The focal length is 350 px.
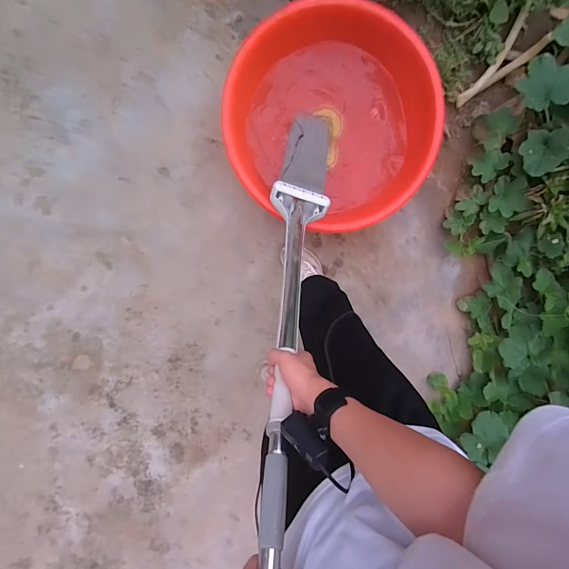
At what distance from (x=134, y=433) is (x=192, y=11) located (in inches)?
57.81

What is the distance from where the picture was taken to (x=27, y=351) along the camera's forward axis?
120.9cm

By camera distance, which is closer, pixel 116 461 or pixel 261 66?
pixel 261 66

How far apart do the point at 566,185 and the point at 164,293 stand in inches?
51.12

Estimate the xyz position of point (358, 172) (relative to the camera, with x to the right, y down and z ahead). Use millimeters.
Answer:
(243, -368, 1171)

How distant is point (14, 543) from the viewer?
1.314 m

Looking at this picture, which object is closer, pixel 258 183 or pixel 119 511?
pixel 258 183

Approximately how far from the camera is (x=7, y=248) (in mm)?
1191

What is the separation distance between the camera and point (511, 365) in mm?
1191

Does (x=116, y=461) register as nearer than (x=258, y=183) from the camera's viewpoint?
No

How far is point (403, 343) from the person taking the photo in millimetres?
1315

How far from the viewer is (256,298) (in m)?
1.249

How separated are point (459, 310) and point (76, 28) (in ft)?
5.285

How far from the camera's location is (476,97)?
1.211 meters

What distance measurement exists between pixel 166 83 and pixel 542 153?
1182mm

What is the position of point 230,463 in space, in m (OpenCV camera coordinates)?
(-0.208, 0.691, 1.316)

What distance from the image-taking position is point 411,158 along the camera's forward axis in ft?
3.635

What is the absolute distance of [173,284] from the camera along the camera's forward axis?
122.8 cm

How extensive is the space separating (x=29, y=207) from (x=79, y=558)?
1.374 metres

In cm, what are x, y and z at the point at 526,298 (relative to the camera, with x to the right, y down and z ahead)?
(83.1, 5.0, 121.4)

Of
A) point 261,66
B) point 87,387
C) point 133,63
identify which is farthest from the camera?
point 87,387

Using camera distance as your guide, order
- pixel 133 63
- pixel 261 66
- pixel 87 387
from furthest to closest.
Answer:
pixel 87 387
pixel 133 63
pixel 261 66

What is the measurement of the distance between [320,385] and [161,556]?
4.550ft
